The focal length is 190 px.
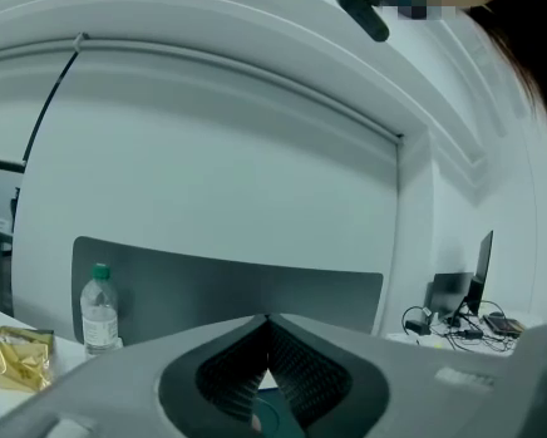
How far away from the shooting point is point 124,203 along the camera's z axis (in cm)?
54.7

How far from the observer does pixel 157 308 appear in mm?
329

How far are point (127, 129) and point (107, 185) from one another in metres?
0.214

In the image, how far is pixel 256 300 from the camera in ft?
1.323

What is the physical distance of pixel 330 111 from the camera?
34.13 inches

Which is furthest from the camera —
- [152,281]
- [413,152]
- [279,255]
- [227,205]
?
[413,152]

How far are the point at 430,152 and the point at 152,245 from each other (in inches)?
55.08

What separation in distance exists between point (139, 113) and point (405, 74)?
1.302m

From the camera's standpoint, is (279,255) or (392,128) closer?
(279,255)

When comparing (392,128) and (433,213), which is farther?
(392,128)

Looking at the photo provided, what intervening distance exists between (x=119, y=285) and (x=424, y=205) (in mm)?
1257

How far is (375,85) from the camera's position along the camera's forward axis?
2.373 ft

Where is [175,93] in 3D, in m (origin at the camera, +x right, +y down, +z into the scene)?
(-0.383, -0.494, 0.617)

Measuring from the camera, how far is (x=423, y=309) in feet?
1.956

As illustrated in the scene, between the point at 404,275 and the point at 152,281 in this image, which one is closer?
the point at 152,281

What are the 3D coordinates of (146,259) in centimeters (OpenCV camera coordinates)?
(-24.9, 7.8, 32.5)

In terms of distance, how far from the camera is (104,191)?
522 mm

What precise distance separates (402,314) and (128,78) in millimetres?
1683

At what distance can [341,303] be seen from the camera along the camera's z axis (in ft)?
1.611

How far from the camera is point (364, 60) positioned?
29.07 inches

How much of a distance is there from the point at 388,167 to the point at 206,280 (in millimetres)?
1108

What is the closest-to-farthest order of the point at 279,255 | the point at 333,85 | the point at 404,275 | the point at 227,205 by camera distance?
the point at 227,205 < the point at 279,255 < the point at 333,85 < the point at 404,275

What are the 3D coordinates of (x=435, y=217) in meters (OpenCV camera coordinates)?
(0.844, -0.011, 0.809)
